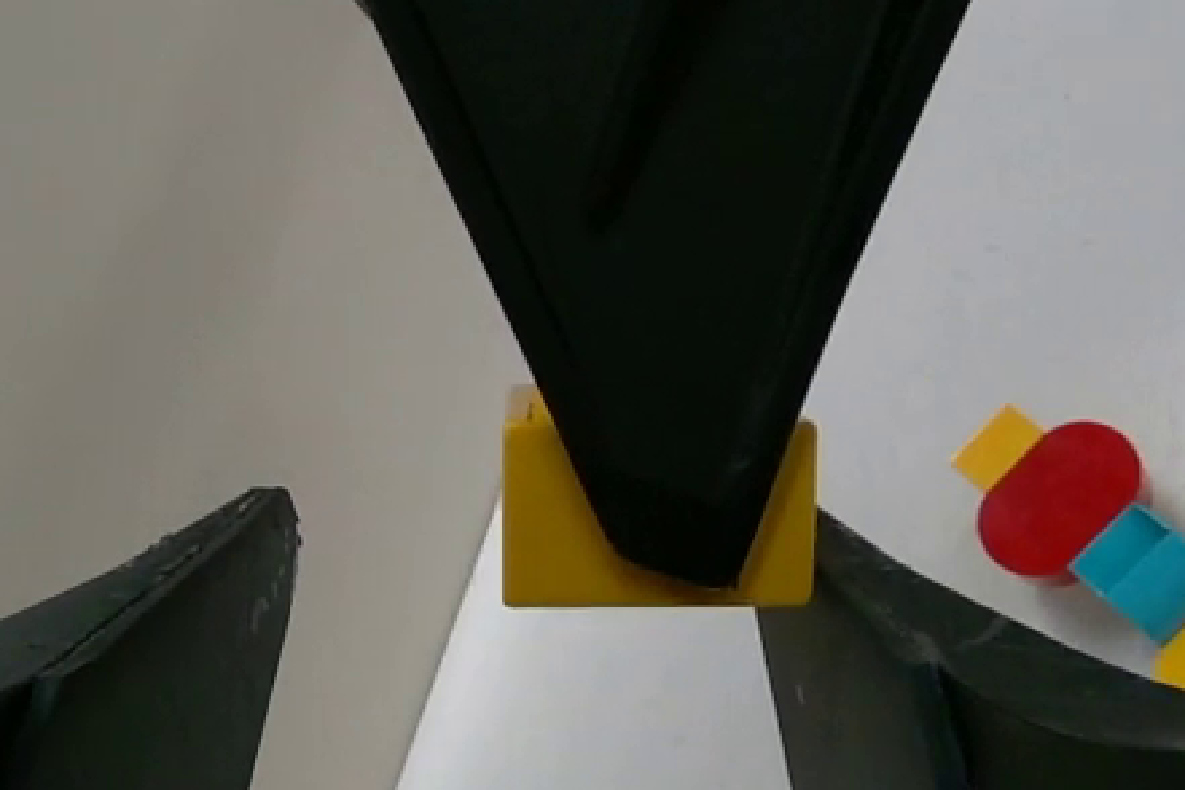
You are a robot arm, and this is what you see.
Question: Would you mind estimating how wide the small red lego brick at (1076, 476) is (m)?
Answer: About 0.036 meters

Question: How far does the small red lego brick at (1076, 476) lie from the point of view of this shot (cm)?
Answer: About 37.2 centimeters

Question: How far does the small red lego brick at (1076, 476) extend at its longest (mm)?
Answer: About 62 millimeters

